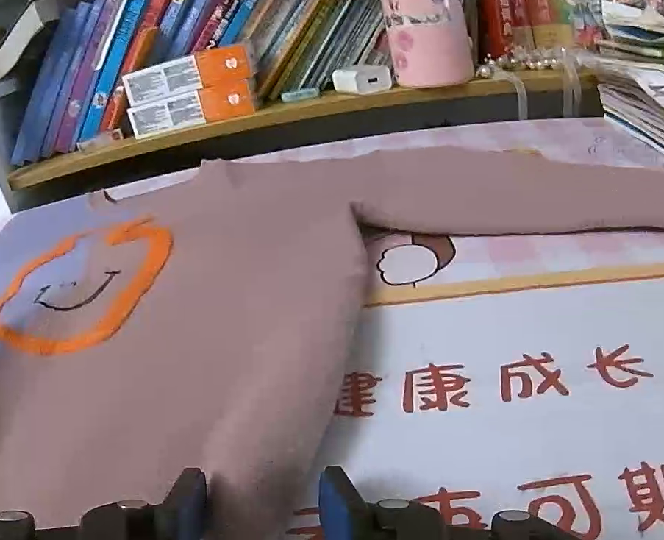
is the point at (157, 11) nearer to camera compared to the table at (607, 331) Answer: No.
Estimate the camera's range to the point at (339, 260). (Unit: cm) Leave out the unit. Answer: 27.2
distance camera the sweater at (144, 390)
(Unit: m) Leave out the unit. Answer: 0.190
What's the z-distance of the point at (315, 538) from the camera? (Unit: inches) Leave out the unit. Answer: 5.3
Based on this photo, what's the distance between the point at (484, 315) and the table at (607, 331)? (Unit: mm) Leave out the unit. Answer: 56
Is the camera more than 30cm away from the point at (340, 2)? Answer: Yes.
